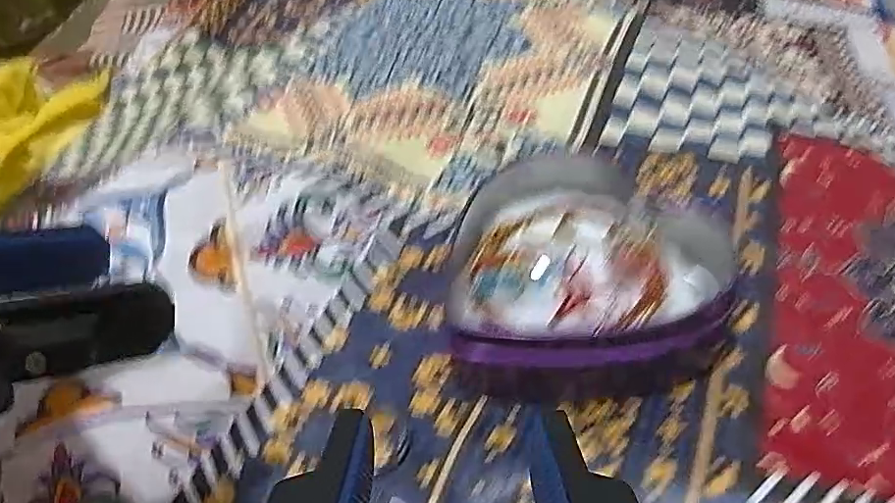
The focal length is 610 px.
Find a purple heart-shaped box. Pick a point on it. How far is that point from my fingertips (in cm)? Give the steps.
Where the fingertips would meet: pixel (447, 448), depth ≈ 12.9 cm
Purple heart-shaped box: pixel (611, 342), depth ≈ 16.7 cm
Ahead = object depth − fingertip depth = 16.7 − 12.9 = 3.8 cm
Right of the fingertips ≈ 4.7 cm
Down from the fingertips ≈ -1.9 cm
Distance = √(ahead² + right² + down²) = √(3.8² + 4.7² + (-1.9)²) = 6.3 cm
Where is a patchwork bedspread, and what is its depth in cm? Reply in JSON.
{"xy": [410, 27], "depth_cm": 34.5}
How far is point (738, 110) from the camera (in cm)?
28.6
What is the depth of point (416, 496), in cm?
17.1
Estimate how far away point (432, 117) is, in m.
0.294
